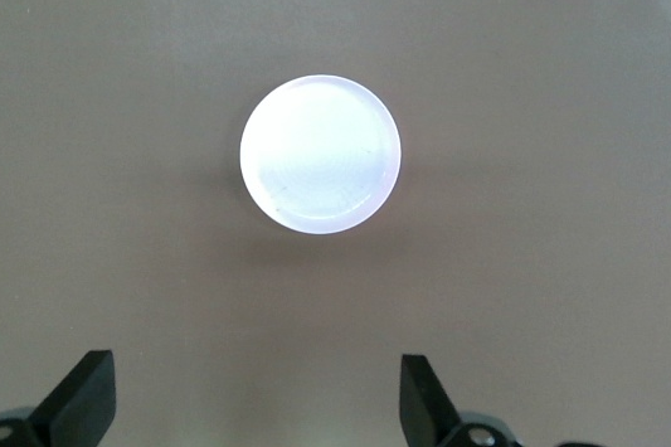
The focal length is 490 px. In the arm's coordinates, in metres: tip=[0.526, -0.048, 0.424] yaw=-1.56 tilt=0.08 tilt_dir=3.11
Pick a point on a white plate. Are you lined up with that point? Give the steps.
White plate: at (320, 145)
Where the gripper would land: (282, 170)
Gap right in the image: about 0.044 m
Gap up in the image: about 0.029 m
Image right, in the arm's axes = (cos(yaw), sin(yaw)) = (cos(-1.56), sin(-1.56)) = (0.011, -1.000)
Image up, in the arm's axes = (-sin(yaw), cos(yaw)) = (1.000, 0.011)
Move = gap right * image right + gap up * image up = 0.044 * (0.011, -1.000) + 0.029 * (1.000, 0.011) = (0.029, -0.044) m
Goal = tip + move = (0.526, -0.048) + (0.029, -0.044) = (0.555, -0.092) m
Length of the move = sqrt(0.029^2 + (-0.044)^2) = 0.053 m
Lined up (within 0.02 m)? 0.053 >= 0.02, so no
